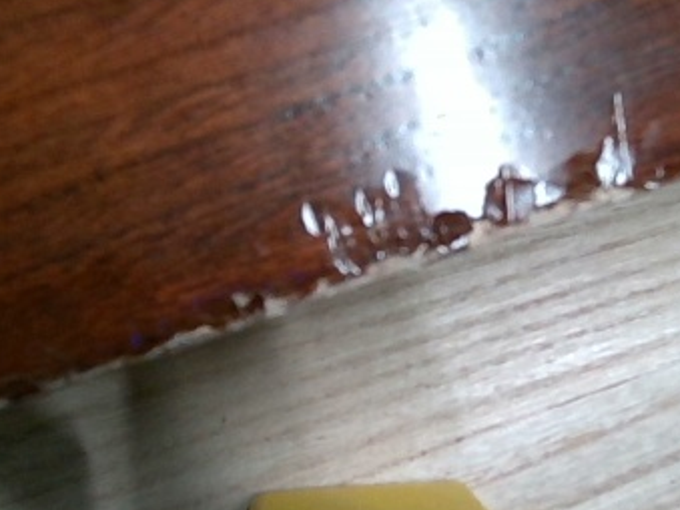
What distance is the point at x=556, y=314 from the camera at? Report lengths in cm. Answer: 18
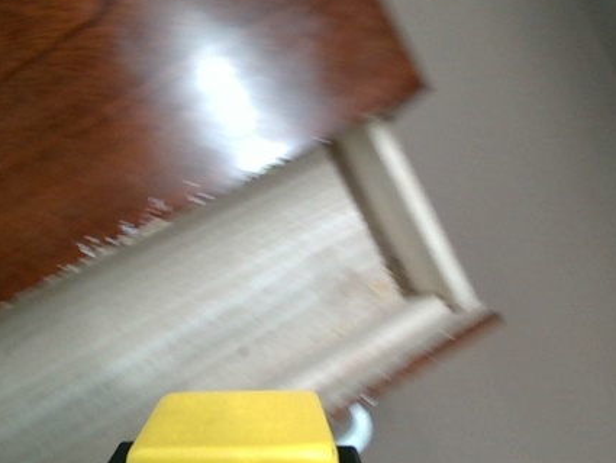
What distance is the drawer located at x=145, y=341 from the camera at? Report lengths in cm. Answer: 32
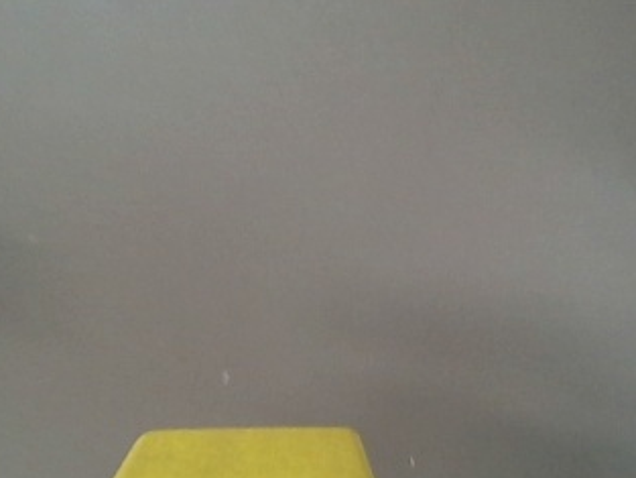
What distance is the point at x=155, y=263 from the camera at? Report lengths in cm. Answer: 43
